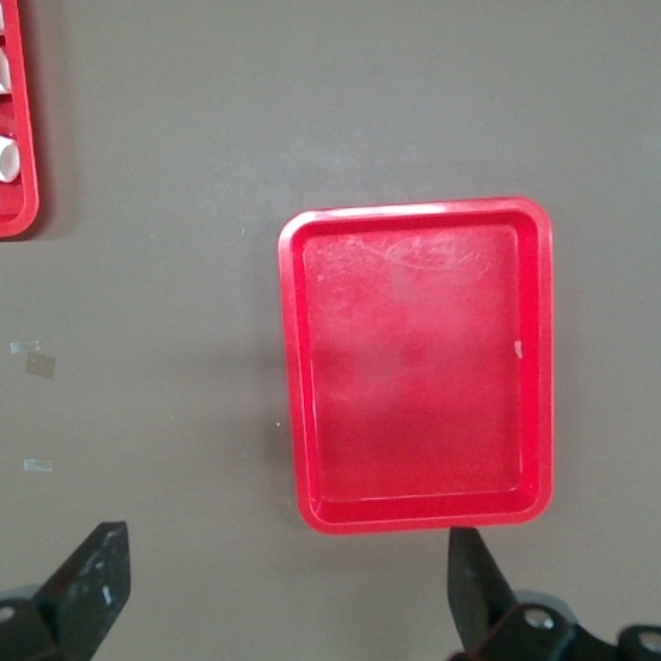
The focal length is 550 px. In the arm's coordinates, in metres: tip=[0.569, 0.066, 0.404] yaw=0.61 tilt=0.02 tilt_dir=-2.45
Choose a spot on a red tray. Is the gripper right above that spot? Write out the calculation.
Red tray: pixel (418, 303)
Spot straight below the gripper: (323, 351)
Gap right in the picture ≈ 0.098 m
Gap up in the picture ≈ 0.049 m
Picture right, in the arm's axes = (cos(yaw), sin(yaw)) = (cos(0.61), sin(0.61)) = (0.820, 0.573)
Picture up, in the arm's axes = (-sin(yaw), cos(yaw)) = (-0.573, 0.820)
Move = gap right × picture right + gap up × picture up = 0.098 × (0.820, 0.573) + 0.049 × (-0.573, 0.820) = (0.052, 0.096) m
New position = tip + move = (0.569, 0.066) + (0.052, 0.096) = (0.621, 0.162) m
Length of the move = √(0.052² + 0.096²) = 0.109 m
Lined up (within 0.02 m)? 0.109 ≥ 0.02, so no
